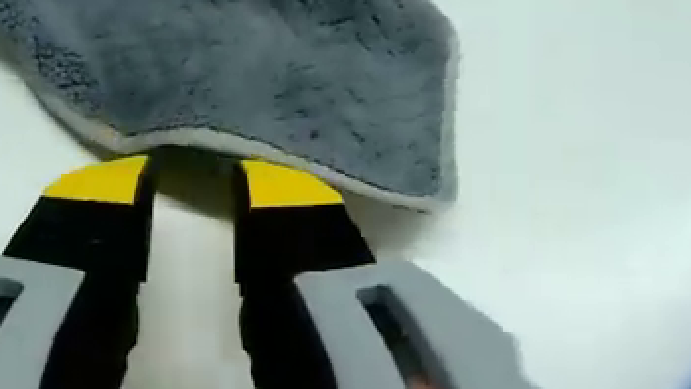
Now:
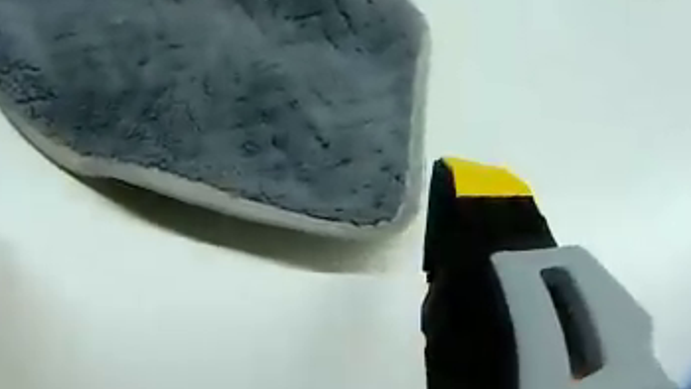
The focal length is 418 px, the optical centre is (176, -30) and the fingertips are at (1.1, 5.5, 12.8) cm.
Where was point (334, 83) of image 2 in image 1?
[367, 83]
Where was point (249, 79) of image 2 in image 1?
[286, 78]
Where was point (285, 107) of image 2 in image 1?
[321, 104]
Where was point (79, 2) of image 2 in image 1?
[117, 4]
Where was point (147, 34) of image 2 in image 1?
[185, 35]
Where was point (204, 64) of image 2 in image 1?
[242, 63]
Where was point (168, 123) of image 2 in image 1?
[209, 115]
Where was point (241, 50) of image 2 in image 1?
[278, 51]
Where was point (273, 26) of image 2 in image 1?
[308, 30]
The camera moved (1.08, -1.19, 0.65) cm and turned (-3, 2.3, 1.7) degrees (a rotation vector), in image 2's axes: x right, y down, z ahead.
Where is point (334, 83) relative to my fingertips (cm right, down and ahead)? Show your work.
In image 1: (367, 83)
Lens distortion: significant, but it mostly cancels in the depth
Corrected for the turn = (367, 83) rotated by (3, -2.3, -1.7) degrees = (348, 53)
Parallax in y = 53 - 83 = -30 px
Pixels from centre = 53 - (-30) = 83 px
Depth = (focal length * move down - pixels from centre * move ahead) / parallax = (418 * (-1.19) - 83 * 0.65) / (-30) = (-497.42 - 53.95) / (-30) = -551.37 / (-30) = 18.4 cm
Right of the camera ~ 7.5 cm
Down from the camera ~ 5.4 cm
From the fingertips = (right, down, depth) - fingertips = (7.5, 5.4, 18.4) - (1.1, 5.5, 12.8) = (6.4, -0.1, 5.6) cm
Between the fingers? no
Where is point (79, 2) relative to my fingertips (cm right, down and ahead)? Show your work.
In image 1: (117, 4)
Lens distortion: small
Corrected for the turn = (117, 4) rotated by (3, -2.3, -1.7) degrees = (101, -16)
Parallax in x = 101 - 79 = 22 px
Pixels from centre = 101 - 176 = -75 px
Depth = (focal length * move right - pixels from centre * move ahead) / parallax = (418 * 1.08 - (-75) * 0.65) / 22 = (451.44 - (-48.75)) / 22 = 500.19 / 22 = 22.7 cm
Right of the camera = (x - centre x) * depth / focal length = (79 - 176) * 22.7 / 418 = -5.3 cm
Down from the camera = (y - centre y) * depth / focal length = (2 - (-30)) * 22.7 / 418 = 1.7 cm
From the fingertips = (right, down, depth) - fingertips = (-5.3, 1.7, 22.7) - (1.1, 5.5, 12.8) = (-6.4, -3.8, 9.9) cm
Between the fingers? no
